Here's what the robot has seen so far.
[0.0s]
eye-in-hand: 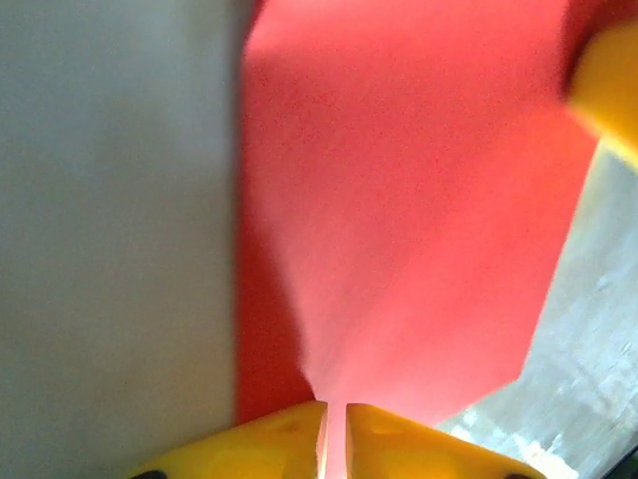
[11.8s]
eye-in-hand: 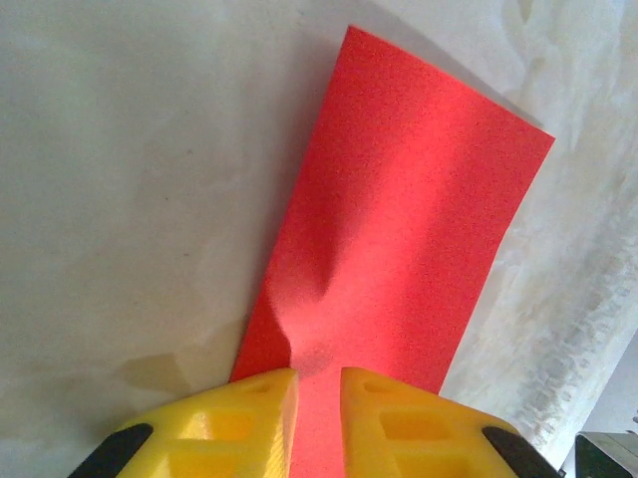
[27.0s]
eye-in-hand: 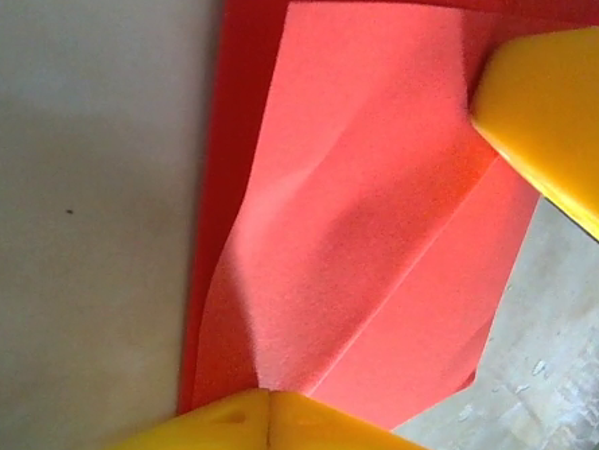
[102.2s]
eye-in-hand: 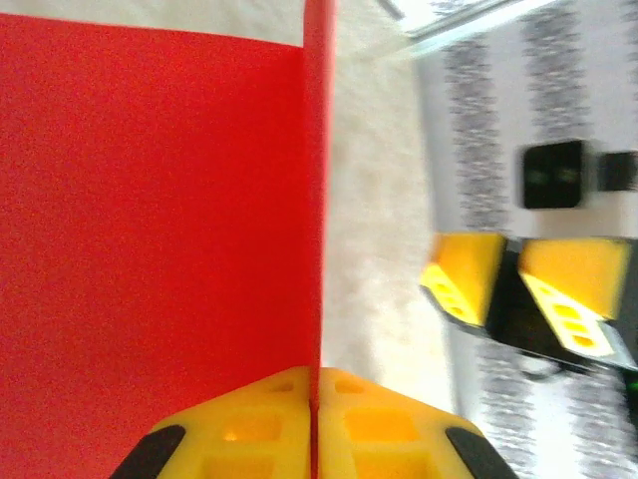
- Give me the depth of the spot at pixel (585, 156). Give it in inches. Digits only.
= 8.7
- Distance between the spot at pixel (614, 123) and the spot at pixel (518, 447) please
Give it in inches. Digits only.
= 21.6
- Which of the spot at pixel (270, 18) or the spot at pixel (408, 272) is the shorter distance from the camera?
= spot at pixel (270, 18)
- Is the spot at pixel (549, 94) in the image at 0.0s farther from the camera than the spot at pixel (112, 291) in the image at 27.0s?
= yes
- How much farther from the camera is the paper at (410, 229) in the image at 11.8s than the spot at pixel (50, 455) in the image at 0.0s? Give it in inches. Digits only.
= 1.5
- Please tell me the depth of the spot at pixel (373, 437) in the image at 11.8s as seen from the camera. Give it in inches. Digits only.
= 2.4
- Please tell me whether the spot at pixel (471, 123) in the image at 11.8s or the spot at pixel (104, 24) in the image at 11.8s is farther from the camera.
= spot at pixel (471, 123) in the image at 11.8s
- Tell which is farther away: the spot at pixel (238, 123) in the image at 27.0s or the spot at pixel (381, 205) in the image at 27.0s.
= spot at pixel (381, 205) in the image at 27.0s
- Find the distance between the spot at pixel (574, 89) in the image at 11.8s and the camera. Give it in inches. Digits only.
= 5.0
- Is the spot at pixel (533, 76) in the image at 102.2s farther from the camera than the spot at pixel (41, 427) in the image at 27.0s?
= yes
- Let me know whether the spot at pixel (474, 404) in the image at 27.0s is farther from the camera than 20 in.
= no
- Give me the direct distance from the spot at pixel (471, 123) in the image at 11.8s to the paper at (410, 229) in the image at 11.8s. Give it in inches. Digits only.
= 1.2
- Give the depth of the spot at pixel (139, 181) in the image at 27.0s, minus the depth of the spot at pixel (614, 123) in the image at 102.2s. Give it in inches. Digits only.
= -20.8
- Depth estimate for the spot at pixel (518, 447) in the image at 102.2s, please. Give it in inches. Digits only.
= 26.3
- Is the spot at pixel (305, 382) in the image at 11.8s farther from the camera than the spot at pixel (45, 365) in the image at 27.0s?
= yes
